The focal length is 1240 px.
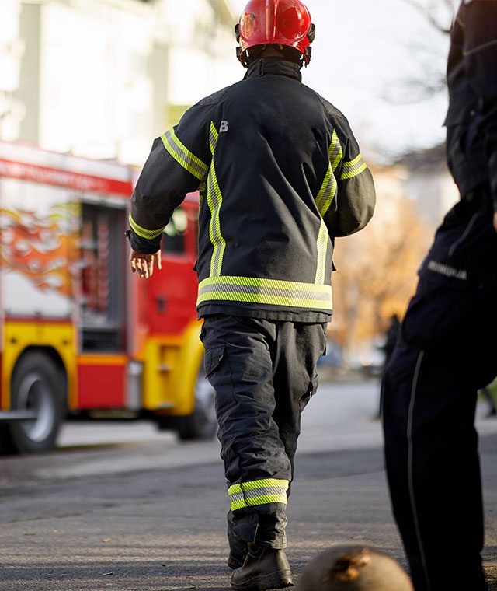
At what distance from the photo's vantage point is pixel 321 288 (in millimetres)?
4234

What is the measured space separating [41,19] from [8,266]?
22947 mm

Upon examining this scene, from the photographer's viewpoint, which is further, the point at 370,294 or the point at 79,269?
the point at 370,294

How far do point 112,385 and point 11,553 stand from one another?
26.5 ft

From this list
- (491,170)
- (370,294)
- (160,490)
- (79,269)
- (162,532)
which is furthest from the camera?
(370,294)

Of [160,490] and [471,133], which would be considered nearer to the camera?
[471,133]

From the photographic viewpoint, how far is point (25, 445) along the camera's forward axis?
11742mm

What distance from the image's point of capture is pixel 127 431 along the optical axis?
17062 mm

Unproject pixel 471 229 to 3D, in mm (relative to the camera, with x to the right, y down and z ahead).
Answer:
(526, -155, 2920)

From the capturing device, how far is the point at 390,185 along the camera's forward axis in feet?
218

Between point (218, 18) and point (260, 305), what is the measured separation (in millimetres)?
40229

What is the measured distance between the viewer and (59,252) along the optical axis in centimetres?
1219

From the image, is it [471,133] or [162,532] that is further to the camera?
[162,532]

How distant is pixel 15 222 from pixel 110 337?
1857mm

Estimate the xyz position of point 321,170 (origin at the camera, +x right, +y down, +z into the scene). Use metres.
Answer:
(0.24, -0.42, 4.17)

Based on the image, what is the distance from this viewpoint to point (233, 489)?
3883 millimetres

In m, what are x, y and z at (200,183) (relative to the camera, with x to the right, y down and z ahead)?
(-0.16, -0.38, 4.19)

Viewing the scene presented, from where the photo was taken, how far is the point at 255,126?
4.08 metres

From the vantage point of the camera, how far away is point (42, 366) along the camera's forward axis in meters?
11.8

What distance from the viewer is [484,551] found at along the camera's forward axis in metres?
4.54

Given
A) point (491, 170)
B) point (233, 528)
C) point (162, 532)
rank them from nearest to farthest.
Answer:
1. point (491, 170)
2. point (233, 528)
3. point (162, 532)

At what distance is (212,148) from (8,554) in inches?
69.3

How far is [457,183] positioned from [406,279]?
50.9m
